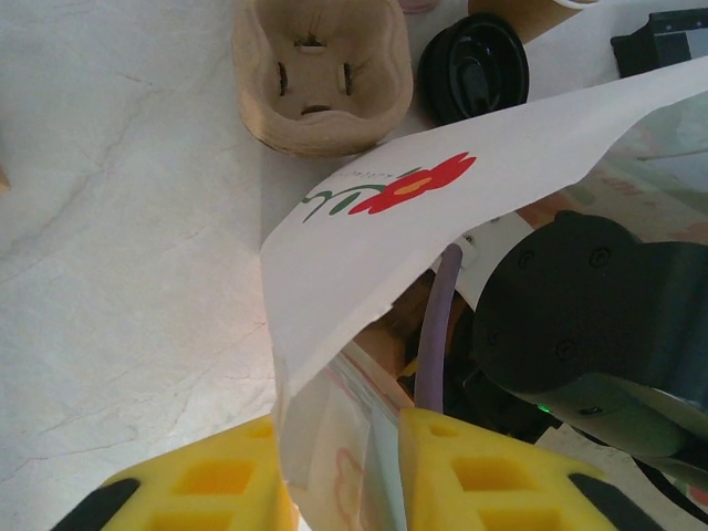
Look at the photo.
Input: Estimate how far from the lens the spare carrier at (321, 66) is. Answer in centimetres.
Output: About 29.2 cm.
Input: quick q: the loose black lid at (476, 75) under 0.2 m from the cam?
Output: no
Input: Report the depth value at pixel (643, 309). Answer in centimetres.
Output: Somewhere near 9.9 cm.
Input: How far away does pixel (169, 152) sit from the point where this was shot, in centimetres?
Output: Around 30.4 cm.
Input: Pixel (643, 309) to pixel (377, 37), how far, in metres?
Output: Around 0.241 m.
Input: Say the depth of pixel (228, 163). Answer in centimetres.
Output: 31.6 cm, roughly.
